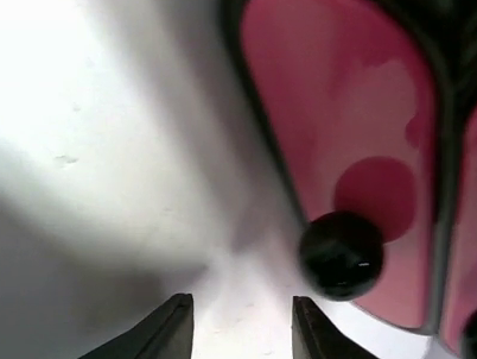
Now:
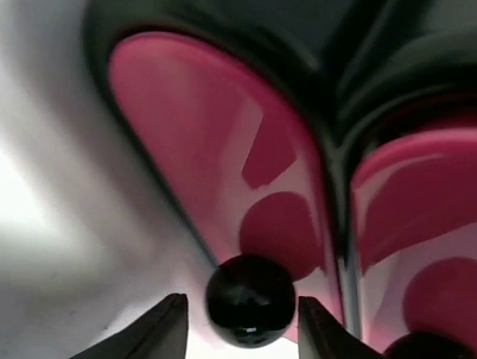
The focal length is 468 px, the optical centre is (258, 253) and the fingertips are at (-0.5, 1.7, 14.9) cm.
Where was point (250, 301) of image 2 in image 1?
[341, 257]
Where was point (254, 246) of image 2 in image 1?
[348, 203]
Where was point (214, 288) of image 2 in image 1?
[304, 242]
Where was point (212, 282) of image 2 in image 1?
[304, 237]
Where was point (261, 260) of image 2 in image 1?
[353, 217]
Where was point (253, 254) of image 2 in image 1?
[346, 211]
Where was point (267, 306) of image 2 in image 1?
[357, 262]
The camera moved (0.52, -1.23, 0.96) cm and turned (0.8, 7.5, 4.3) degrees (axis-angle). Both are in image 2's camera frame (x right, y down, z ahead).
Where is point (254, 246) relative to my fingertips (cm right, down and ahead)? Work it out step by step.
Match in image 1: (348, 203)
Lens distortion: small
Corrected for the turn = (348, 203) rotated by (-0.8, -7.5, -4.3) degrees = (282, 206)
Shift in y = 206 − 246 = -40 px
Pixels from centre = 206 − 253 = -47 px
Depth = (focal length × move down − pixels from centre × move ahead) / shift = (468 × (-1.23) − (-47) × 0.96) / (-40) = (-575.64 − (-45.12)) / (-40) = -530.52 / (-40) = 13.3 cm
Right of the camera = (x − centre x) × depth / focal length = (254 − 258) × 13.3 / 468 = -0.1 cm
Down from the camera = (y − centre y) × depth / focal length = (246 − 253) × 13.3 / 468 = -0.2 cm
Offset = (right, down, depth) − fingertips = (-0.1, -0.2, 13.3) − (-0.5, 1.7, 14.9) = (0.4, -1.9, -1.6) cm
If I closed now, would that point be between the fingertips? no
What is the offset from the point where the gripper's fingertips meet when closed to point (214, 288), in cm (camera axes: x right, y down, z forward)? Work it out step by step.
Match in image 1: (304, 242)
Lens distortion: small
Corrected for the turn = (304, 242) rotated by (-0.8, -7.5, -4.3) degrees = (242, 247)
Shift in y = 247 − 288 = -41 px
Pixels from centre = 247 − 253 = -6 px
Depth = (focal length × move down − pixels from centre × move ahead) / shift = (468 × (-1.23) − (-6) × 0.96) / (-41) = (-575.64 − (-5.76)) / (-41) = -569.88 / (-41) = 13.9 cm
Right of the camera = (x − centre x) × depth / focal length = (214 − 258) × 13.9 / 468 = -1.3 cm
Down from the camera = (y − centre y) × depth / focal length = (288 − 253) × 13.9 / 468 = 1.0 cm
Offset = (right, down, depth) − fingertips = (-1.3, 1.0, 13.9) − (-0.5, 1.7, 14.9) = (-0.8, -0.7, -1.0) cm
If I closed now, would that point be between the fingertips? maybe
